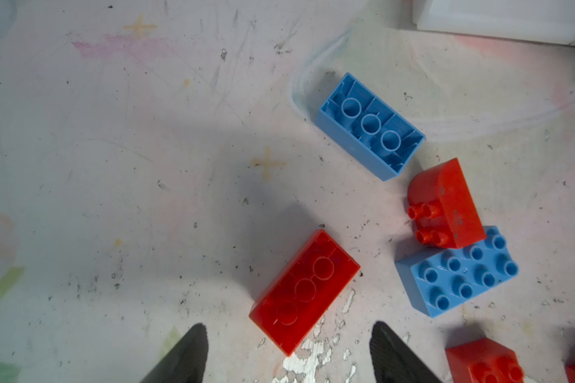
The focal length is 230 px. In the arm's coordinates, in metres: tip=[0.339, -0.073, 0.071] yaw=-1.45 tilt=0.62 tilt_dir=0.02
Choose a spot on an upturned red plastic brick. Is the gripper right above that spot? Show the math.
Upturned red plastic brick: pixel (305, 291)
Spot straight below the gripper: (283, 300)
Error right in the picture ≈ 0.014 m
Error up in the picture ≈ 0.004 m
Picture right, in the arm's axes = (cos(yaw), sin(yaw)) = (cos(-1.45), sin(-1.45)) = (0.121, -0.993)
Picture up, in the arm's axes = (-sin(yaw), cos(yaw)) = (0.993, 0.121)
Move = error right × picture right + error up × picture up = 0.014 × (0.121, -0.993) + 0.004 × (0.993, 0.121) = (0.006, -0.013) m
New position = tip + move = (0.339, -0.073) + (0.006, -0.013) = (0.345, -0.086) m
Distance to move = √(0.006² + (-0.013)²) = 0.014 m
Lined up (within 0.02 m)? 0.014 < 0.02, so yes
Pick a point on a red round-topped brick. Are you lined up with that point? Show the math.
Red round-topped brick: pixel (444, 204)
Spot straight below the gripper: (283, 300)
Error right in the picture ≈ 0.097 m
Error up in the picture ≈ 0.052 m
Picture right, in the arm's axes = (cos(yaw), sin(yaw)) = (cos(-1.45), sin(-1.45)) = (0.121, -0.993)
Picture up, in the arm's axes = (-sin(yaw), cos(yaw)) = (0.993, 0.121)
Move = error right × picture right + error up × picture up = 0.097 × (0.121, -0.993) + 0.052 × (0.993, 0.121) = (0.063, -0.090) m
New position = tip + move = (0.339, -0.073) + (0.063, -0.090) = (0.402, -0.163) m
Distance to move = √(0.063² + (-0.090)²) = 0.110 m
Lined up (within 0.02 m)? 0.110 ≥ 0.02, so no
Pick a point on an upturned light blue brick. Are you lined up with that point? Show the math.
Upturned light blue brick: pixel (370, 126)
Spot straight below the gripper: (283, 300)
Error right in the picture ≈ 0.059 m
Error up in the picture ≈ 0.103 m
Picture right, in the arm's axes = (cos(yaw), sin(yaw)) = (cos(-1.45), sin(-1.45)) = (0.121, -0.993)
Picture up, in the arm's axes = (-sin(yaw), cos(yaw)) = (0.993, 0.121)
Move = error right × picture right + error up × picture up = 0.059 × (0.121, -0.993) + 0.103 × (0.993, 0.121) = (0.109, -0.046) m
New position = tip + move = (0.339, -0.073) + (0.109, -0.046) = (0.448, -0.119) m
Distance to move = √(0.109² + (-0.046)²) = 0.118 m
Lined up (within 0.02 m)? 0.118 ≥ 0.02, so no
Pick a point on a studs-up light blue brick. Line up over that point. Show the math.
Studs-up light blue brick: pixel (455, 272)
Spot straight below the gripper: (283, 300)
Error right in the picture ≈ 0.106 m
Error up in the picture ≈ 0.013 m
Picture right, in the arm's axes = (cos(yaw), sin(yaw)) = (cos(-1.45), sin(-1.45)) = (0.121, -0.993)
Picture up, in the arm's axes = (-sin(yaw), cos(yaw)) = (0.993, 0.121)
Move = error right × picture right + error up × picture up = 0.106 × (0.121, -0.993) + 0.013 × (0.993, 0.121) = (0.026, -0.104) m
New position = tip + move = (0.339, -0.073) + (0.026, -0.104) = (0.365, -0.177) m
Distance to move = √(0.026² + (-0.104)²) = 0.107 m
Lined up already (within 0.02 m)? 0.107 ≥ 0.02, so no
